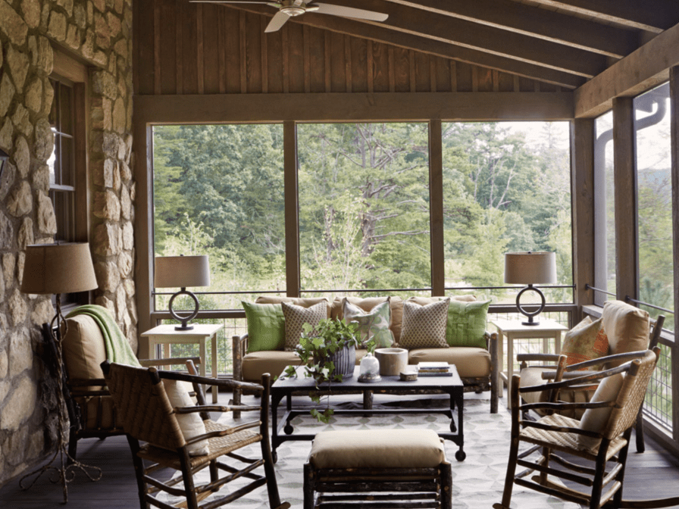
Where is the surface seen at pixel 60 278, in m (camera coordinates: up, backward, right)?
(-0.14, -4.07, -1.62)

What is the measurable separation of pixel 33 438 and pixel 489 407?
11.2ft

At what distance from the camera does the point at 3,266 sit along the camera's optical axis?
13.9 feet

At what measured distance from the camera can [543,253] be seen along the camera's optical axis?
5.95 m

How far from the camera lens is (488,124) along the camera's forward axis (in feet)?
23.9

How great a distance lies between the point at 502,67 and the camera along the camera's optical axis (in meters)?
6.32

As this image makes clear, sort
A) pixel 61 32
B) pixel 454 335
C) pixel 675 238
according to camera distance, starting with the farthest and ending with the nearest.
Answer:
pixel 454 335
pixel 61 32
pixel 675 238

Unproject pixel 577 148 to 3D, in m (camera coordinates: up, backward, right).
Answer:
(1.04, -6.52, 2.33)

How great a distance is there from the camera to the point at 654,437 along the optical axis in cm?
472

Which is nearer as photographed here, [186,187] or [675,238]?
[675,238]

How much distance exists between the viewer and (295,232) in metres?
6.70

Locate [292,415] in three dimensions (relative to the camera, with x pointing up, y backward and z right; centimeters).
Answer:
(-112, -477, -33)

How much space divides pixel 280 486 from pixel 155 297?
3305 millimetres

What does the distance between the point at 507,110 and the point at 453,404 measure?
10.1ft

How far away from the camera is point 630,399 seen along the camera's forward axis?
10.6ft

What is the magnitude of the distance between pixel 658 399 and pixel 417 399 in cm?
197

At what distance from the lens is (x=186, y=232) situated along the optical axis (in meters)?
6.94

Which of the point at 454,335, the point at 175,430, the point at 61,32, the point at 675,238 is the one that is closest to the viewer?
the point at 175,430

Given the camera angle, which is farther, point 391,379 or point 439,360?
point 439,360

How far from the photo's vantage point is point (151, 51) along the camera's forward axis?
670cm

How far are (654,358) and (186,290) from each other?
14.5 feet

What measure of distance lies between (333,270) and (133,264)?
2045mm

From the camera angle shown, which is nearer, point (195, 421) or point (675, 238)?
point (195, 421)
